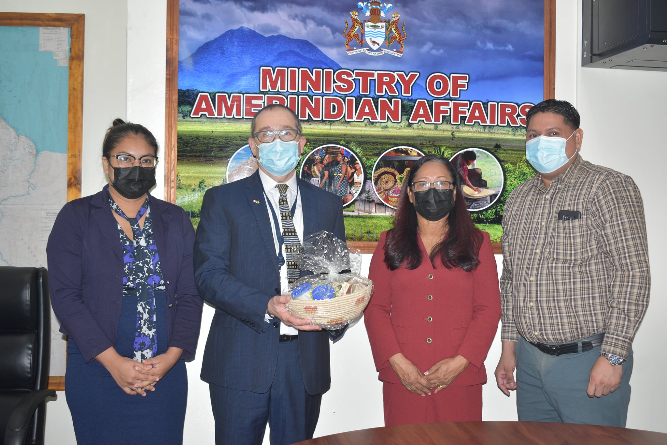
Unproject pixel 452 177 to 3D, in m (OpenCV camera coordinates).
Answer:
(0.59, -0.22, 2.28)

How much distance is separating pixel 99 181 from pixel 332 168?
4.86 ft

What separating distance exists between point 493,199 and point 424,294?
119cm

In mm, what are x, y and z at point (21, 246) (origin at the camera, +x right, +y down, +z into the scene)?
(-1964, 154, 2924)

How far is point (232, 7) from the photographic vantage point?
2.84 m

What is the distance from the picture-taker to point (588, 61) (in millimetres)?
3031

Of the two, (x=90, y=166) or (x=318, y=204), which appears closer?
(x=318, y=204)

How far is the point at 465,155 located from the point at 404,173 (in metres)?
0.44

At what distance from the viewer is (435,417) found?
2127mm

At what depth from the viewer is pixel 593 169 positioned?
2260mm

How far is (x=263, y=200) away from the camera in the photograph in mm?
2117

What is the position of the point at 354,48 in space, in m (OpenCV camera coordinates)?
(0.13, -1.10, 2.94)

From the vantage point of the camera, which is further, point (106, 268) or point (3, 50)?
point (3, 50)

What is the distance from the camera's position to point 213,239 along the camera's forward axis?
80.2 inches

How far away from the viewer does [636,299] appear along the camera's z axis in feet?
6.65

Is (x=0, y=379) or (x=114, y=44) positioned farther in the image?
(x=114, y=44)

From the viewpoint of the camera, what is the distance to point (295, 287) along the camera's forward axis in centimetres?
184

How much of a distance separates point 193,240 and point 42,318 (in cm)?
76

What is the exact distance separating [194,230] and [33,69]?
1.62 metres

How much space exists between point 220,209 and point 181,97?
1099mm

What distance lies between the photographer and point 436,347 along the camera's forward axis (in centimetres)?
215
